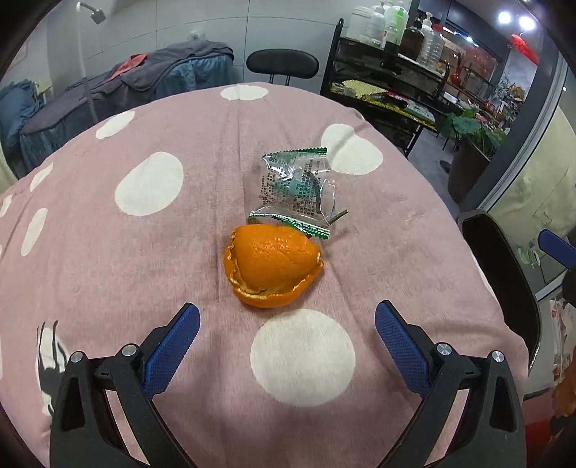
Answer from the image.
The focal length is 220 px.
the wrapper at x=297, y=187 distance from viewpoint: 16 centimeters
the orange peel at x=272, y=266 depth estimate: 14 centimeters
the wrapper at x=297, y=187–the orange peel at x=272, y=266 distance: 6 centimeters
